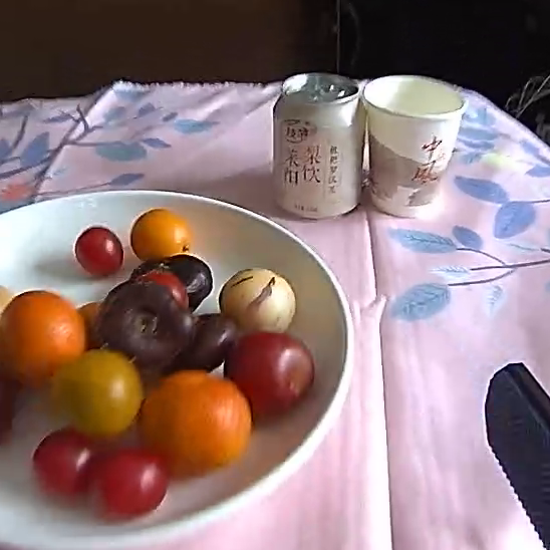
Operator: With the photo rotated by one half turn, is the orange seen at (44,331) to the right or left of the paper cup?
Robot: right
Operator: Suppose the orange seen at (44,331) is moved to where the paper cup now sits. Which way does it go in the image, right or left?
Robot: right
